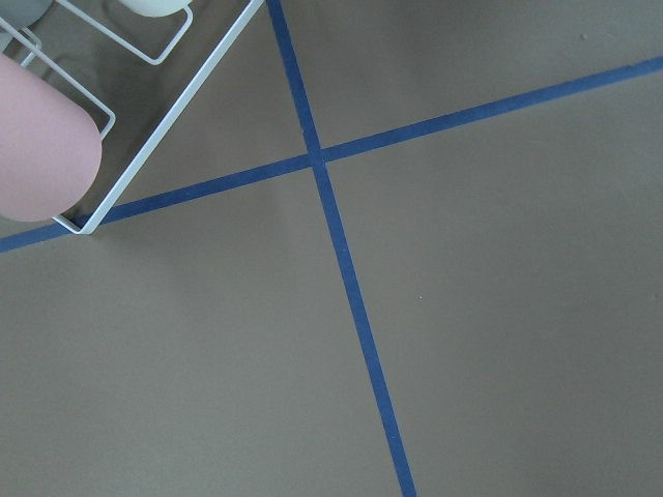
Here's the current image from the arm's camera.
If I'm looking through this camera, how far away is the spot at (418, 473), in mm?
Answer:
344 millimeters
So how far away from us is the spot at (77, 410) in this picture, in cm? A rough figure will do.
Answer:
34 centimeters
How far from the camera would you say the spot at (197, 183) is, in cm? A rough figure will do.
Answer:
34 centimeters
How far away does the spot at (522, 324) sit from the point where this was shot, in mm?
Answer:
342 millimeters
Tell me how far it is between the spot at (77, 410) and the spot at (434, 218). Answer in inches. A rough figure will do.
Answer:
11 inches
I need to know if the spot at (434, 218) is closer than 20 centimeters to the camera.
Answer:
No
